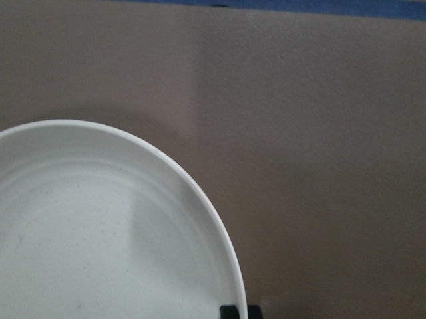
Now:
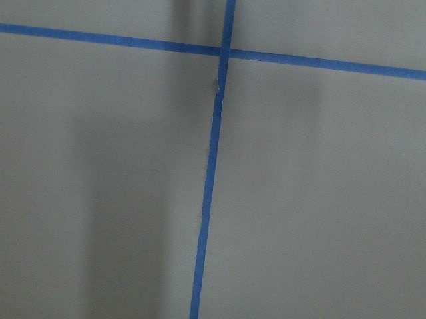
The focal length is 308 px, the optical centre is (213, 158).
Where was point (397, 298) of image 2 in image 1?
out of view
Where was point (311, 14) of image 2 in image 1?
out of view
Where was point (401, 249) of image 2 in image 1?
out of view
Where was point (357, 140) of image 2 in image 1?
out of view
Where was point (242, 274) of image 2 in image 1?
out of view
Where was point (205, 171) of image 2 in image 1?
out of view
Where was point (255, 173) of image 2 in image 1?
out of view
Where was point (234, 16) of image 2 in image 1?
out of view
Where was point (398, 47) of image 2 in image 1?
out of view
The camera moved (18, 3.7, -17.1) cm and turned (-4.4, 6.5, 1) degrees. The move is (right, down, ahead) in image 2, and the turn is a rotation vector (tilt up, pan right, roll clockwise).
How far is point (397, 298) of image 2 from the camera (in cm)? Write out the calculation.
Same point in image 1: out of view, so can't triangulate
Estimated depth ≈ 35.4 cm
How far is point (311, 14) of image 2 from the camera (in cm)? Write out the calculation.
Same point in image 1: out of view, so can't triangulate
Estimated depth ≈ 33.2 cm
